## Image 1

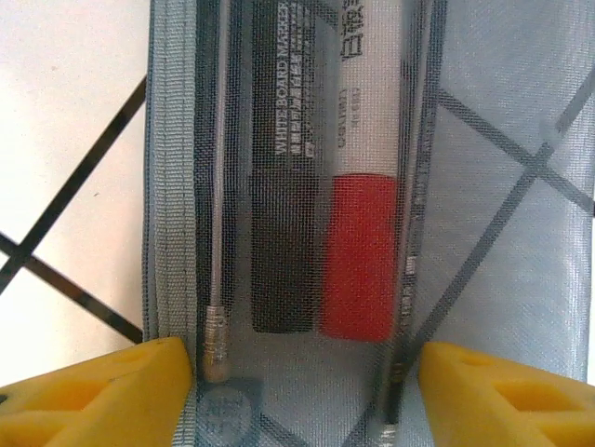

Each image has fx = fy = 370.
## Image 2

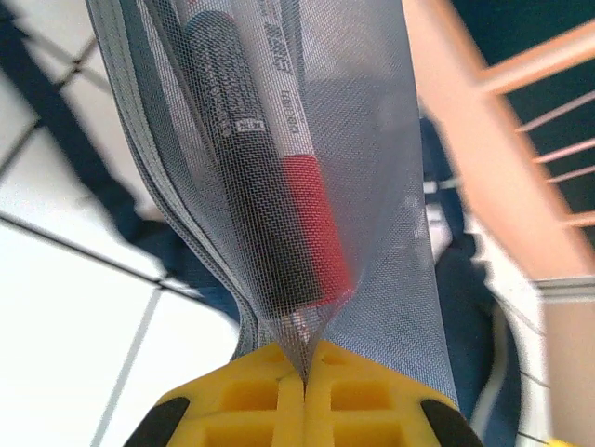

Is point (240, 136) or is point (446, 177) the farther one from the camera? point (446, 177)
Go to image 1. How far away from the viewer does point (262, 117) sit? 88 millimeters
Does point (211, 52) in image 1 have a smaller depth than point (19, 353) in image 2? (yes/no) yes
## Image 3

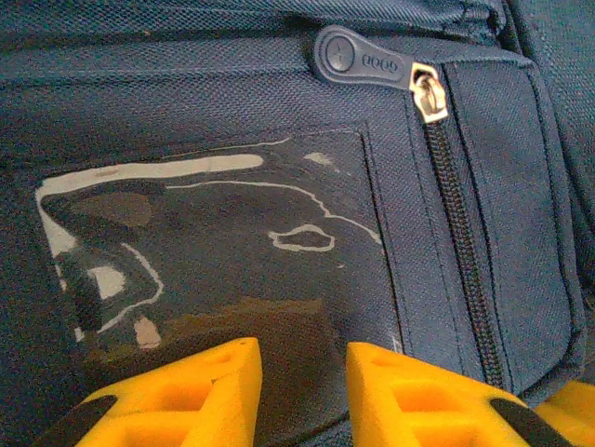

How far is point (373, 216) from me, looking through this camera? 123 millimeters
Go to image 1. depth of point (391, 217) 92 millimeters
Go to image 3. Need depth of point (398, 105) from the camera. 130 millimeters
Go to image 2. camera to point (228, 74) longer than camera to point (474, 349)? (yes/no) no
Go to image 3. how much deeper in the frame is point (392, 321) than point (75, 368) 37 millimeters
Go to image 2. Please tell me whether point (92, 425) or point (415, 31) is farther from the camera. point (415, 31)
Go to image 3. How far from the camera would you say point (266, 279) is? 107 millimeters
